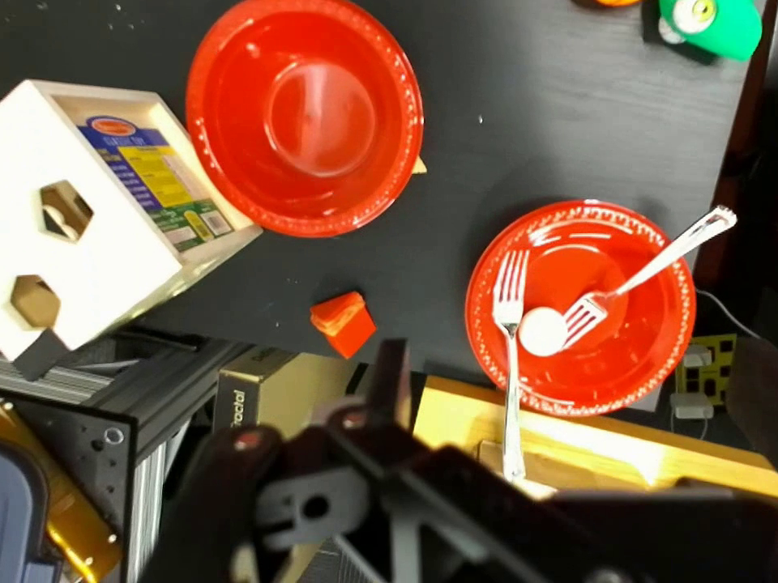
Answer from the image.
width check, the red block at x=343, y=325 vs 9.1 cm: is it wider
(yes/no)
no
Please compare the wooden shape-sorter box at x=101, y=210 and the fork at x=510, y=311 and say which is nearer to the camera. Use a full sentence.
Out of the wooden shape-sorter box at x=101, y=210 and the fork at x=510, y=311, closest to the camera is the wooden shape-sorter box.
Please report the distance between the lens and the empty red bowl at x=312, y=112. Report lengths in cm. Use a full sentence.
The empty red bowl at x=312, y=112 is at a depth of 48.1 cm.
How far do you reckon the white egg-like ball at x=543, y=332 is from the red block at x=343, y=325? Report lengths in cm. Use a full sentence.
The real-world distance between the white egg-like ball at x=543, y=332 and the red block at x=343, y=325 is approximately 16.5 cm.
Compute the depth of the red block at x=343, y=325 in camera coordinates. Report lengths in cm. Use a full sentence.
In camera coordinates, the red block at x=343, y=325 has a depth of 48.7 cm.
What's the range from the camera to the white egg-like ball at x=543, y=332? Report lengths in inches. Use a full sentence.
The white egg-like ball at x=543, y=332 appears at a camera distance of 19.5 in.
